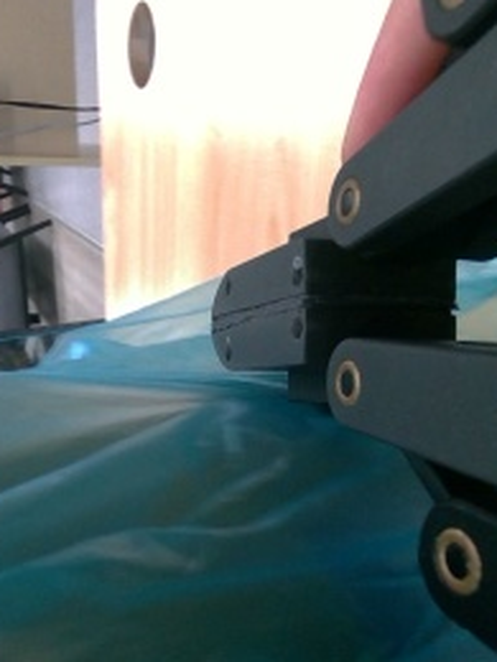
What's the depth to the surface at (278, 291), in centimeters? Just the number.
9.0
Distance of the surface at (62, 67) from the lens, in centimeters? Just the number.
141.1
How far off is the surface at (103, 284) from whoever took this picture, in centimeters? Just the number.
249.1
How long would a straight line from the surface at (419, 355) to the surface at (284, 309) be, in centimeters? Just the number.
3.1
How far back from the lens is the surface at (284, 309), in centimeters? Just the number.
8.8
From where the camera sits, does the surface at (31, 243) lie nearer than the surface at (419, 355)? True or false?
False.
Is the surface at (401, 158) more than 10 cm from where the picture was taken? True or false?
False.
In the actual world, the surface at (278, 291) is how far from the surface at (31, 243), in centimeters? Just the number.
377.1
